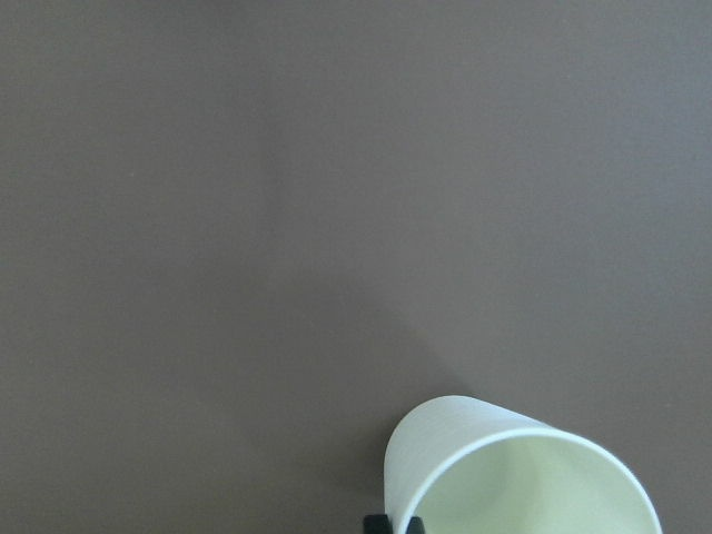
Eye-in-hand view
From the look of it, pixel column 383, row 516 is 0.16 meters from the camera.
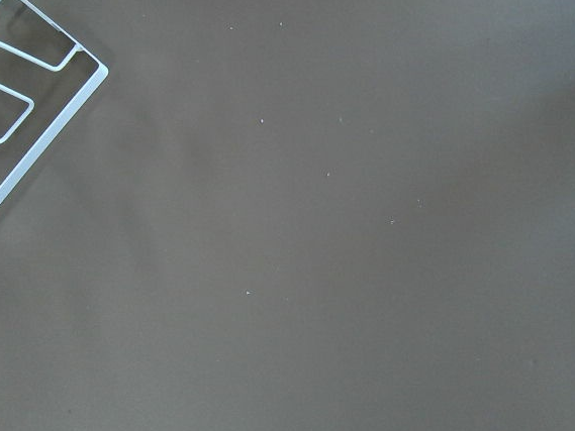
From the look of it, pixel column 255, row 215 is 0.36 meters from the camera.
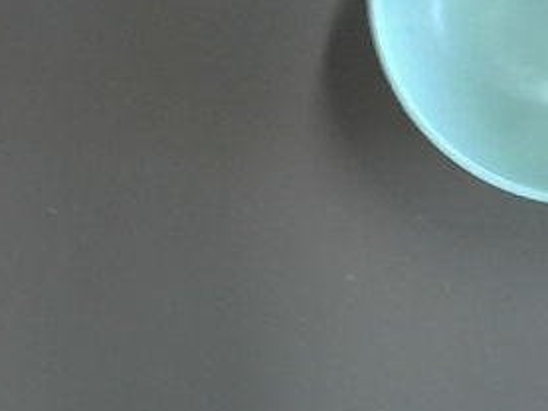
From the look of it, pixel column 450, row 129 is 0.29 meters from the camera.
